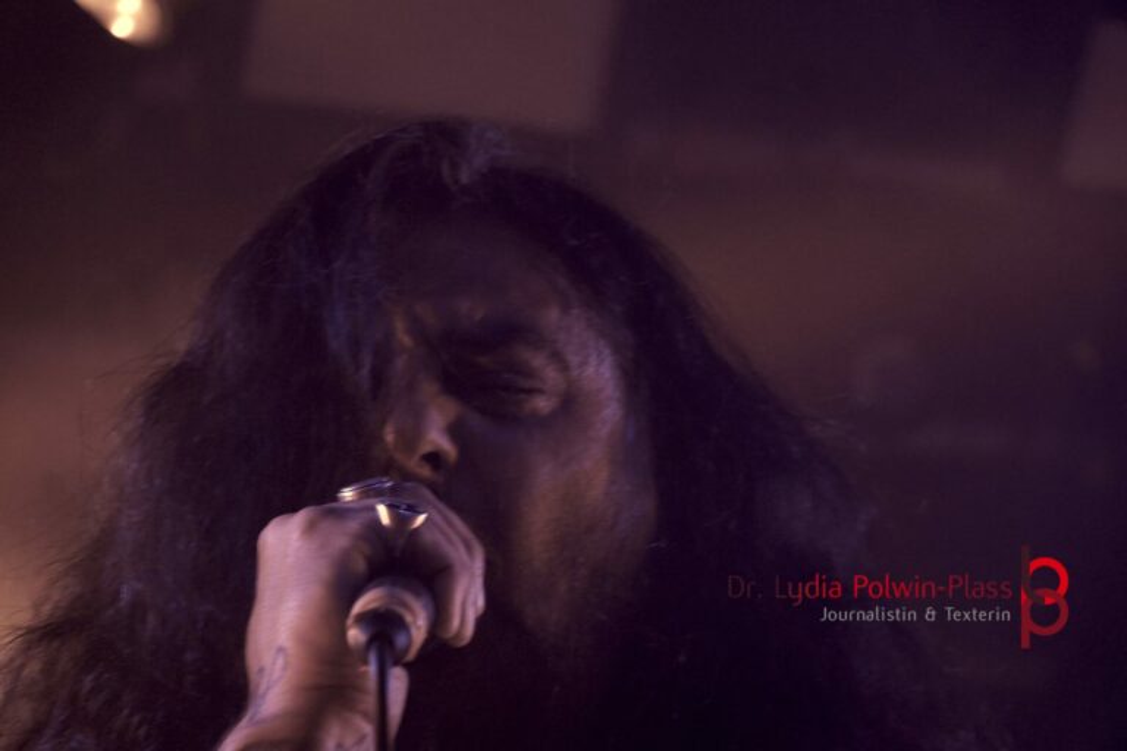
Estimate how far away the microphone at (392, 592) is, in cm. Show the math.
Edge pixels: (383, 478), (395, 662)
Real span across the view ≈ 7.0 cm
Span in pixels = sqrt((395 - 383)^2 + (662 - 478)^2) = 184 px
Focal length ≈ 5100 px
Depth = focal length * real span / span in pixels = 5100 * 7.0 / 184 = 194.0 cm
